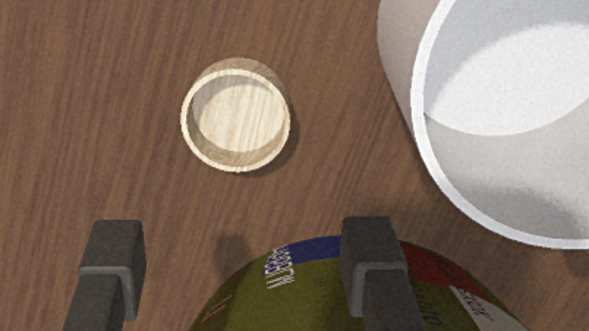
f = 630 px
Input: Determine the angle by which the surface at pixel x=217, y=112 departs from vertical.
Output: 90 degrees
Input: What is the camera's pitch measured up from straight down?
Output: 24 degrees
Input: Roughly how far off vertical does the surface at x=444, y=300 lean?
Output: 12 degrees
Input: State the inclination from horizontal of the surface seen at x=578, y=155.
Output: 89 degrees
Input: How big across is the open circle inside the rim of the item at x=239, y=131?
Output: 0.03 meters
